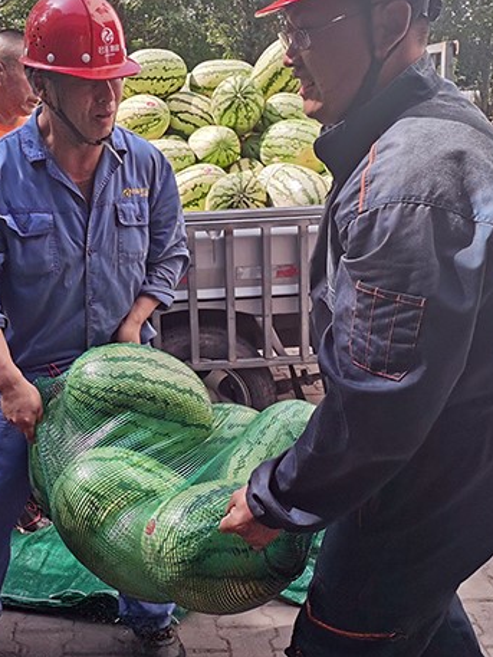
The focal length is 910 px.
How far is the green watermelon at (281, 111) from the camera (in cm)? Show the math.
Edge pixels: (261, 117), (306, 117)
Real span ≈ 29.3 cm
Span in the image = 306 - 261 = 45 px
Depth = focal length · real span / span in the image = 910 · 29.3 / 45 = 592.5 cm
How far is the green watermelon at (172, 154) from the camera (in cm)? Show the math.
Edge pixels: (163, 137), (187, 167)
Real span ≈ 23.9 cm
Span in the image = √((187 - 163)² + (167 - 137)²) = 38 px
Depth = focal length · real span / span in the image = 910 · 23.9 / 38 = 572.3 cm
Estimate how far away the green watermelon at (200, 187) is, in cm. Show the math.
Edge pixels: (175, 174), (225, 174)
Real span ≈ 29.1 cm
Span in the image = 225 - 175 = 50 px
Depth = focal length · real span / span in the image = 910 · 29.1 / 50 = 529.6 cm
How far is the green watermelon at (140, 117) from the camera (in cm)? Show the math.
Edge pixels: (116, 117), (170, 117)
Real span ≈ 34.9 cm
Span in the image = 170 - 116 = 54 px
Depth = focal length · real span / span in the image = 910 · 34.9 / 54 = 588.1 cm
